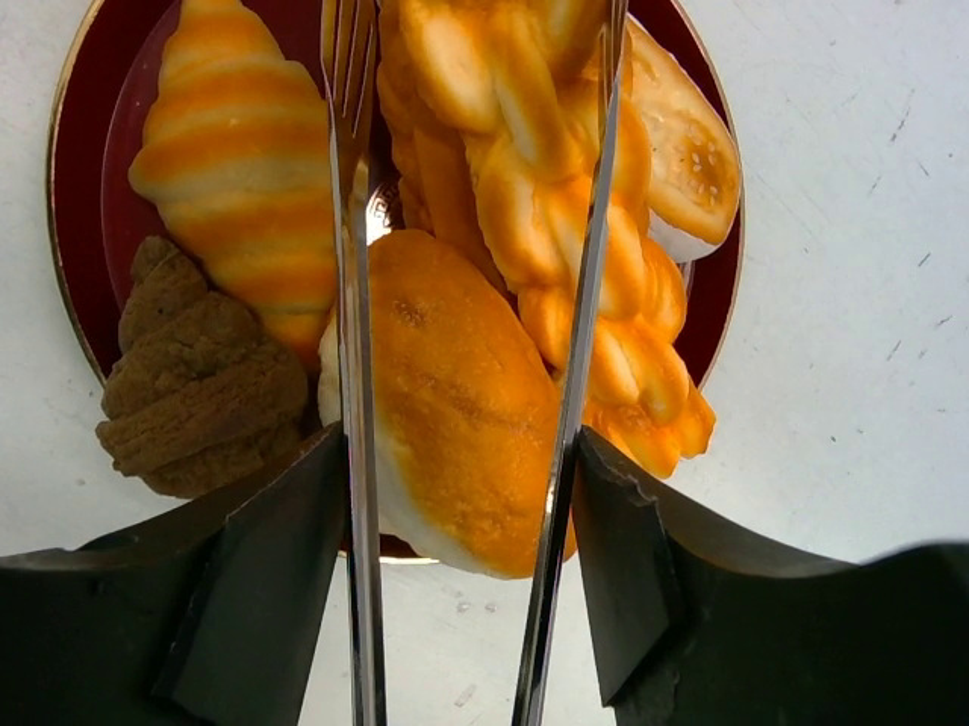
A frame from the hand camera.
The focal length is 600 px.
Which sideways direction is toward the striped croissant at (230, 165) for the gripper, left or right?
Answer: left
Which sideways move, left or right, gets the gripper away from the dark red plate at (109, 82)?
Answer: right
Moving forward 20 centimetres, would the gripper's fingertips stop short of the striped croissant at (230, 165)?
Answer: no
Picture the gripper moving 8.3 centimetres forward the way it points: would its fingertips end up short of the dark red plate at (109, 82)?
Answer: yes
